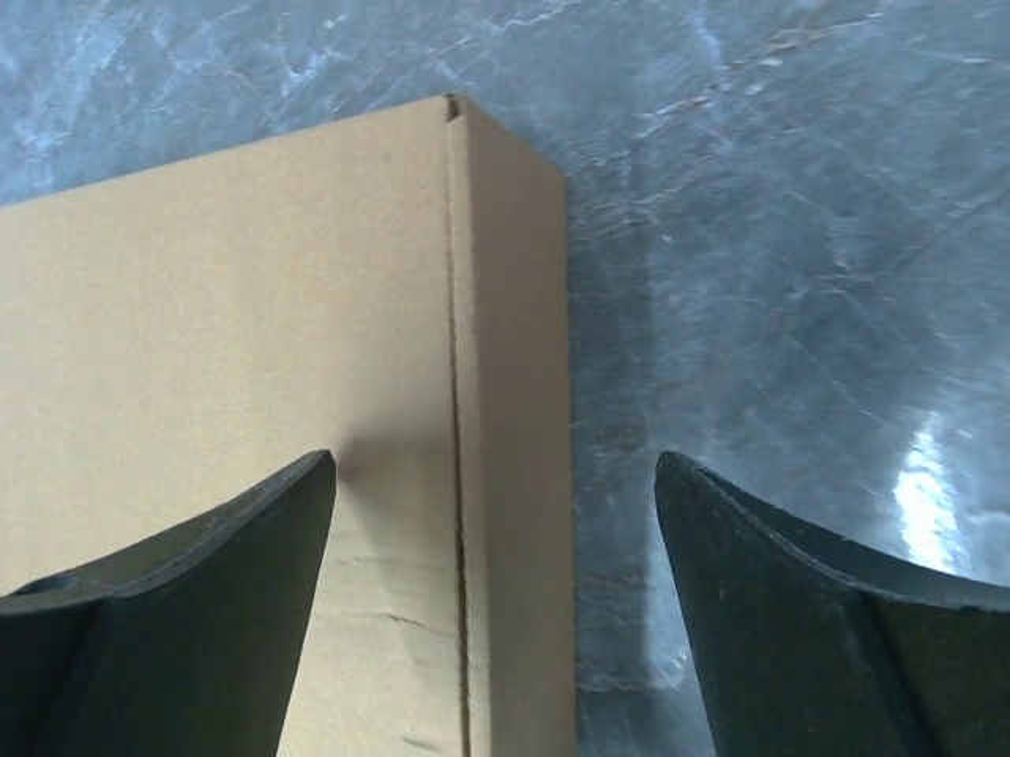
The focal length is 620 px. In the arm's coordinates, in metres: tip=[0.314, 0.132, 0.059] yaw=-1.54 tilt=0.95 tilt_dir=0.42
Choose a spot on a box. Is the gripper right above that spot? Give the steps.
Box: pixel (344, 287)
Where the gripper would land: (494, 466)
Gap right in the picture ≈ -0.032 m
Gap up in the picture ≈ 0.043 m
Picture right, in the arm's axes = (cos(yaw), sin(yaw)) = (cos(-1.54), sin(-1.54)) = (0.031, -1.000)
Picture up, in the arm's axes = (-sin(yaw), cos(yaw)) = (1.000, 0.031)
Move = gap right × picture right + gap up × picture up = -0.032 × (0.031, -1.000) + 0.043 × (1.000, 0.031) = (0.042, 0.033) m
New position = tip + move = (0.314, 0.132) + (0.042, 0.033) = (0.356, 0.165) m
Length of the move = √(0.042² + 0.033²) = 0.053 m
Lined up (within 0.02 m)? 0.053 ≥ 0.02, so no
